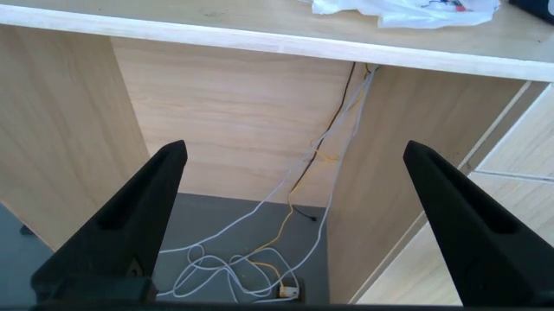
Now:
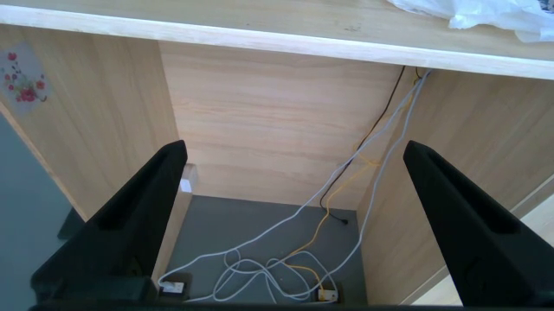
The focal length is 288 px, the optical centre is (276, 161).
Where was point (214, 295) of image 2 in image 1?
[173, 292]
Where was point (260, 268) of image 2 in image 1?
[222, 264]
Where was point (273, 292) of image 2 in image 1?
[234, 288]
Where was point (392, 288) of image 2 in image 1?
[345, 285]
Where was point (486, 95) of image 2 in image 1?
[416, 87]
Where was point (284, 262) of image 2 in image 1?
[247, 258]
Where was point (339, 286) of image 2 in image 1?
[301, 283]
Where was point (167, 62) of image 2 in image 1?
[120, 57]
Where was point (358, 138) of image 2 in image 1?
[318, 134]
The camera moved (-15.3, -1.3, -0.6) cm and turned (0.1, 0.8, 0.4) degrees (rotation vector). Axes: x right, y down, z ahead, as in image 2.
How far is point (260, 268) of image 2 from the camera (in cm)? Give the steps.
In image 1: (222, 264)
Lens distortion: small
With the camera's turn undone = (222, 264) rotated by (-0.1, -0.8, -0.4) degrees = (219, 265)
Parallax in x = 219 - 260 = -41 px
Pixels from centre = 219 - 276 = -57 px
Depth = (focal length * move right - pixels from centre * move ahead) / parallax = (288 * (-15.3) - (-57) * (-0.6)) / (-41) = (-4406.4 - 34.2) / (-41) = -4440.6 / (-41) = 108.3 cm
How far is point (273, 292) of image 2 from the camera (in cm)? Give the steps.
In image 1: (234, 288)
Lens distortion: small
With the camera's turn undone = (234, 288) rotated by (-0.1, -0.8, -0.4) degrees = (231, 289)
Parallax in x = 231 - 273 = -42 px
Pixels from centre = 231 - 276 = -45 px
Depth = (focal length * move right - pixels from centre * move ahead) / parallax = (288 * (-15.3) - (-45) * (-0.6)) / (-42) = (-4406.4 - 27) / (-42) = -4433.4 / (-42) = 105.6 cm
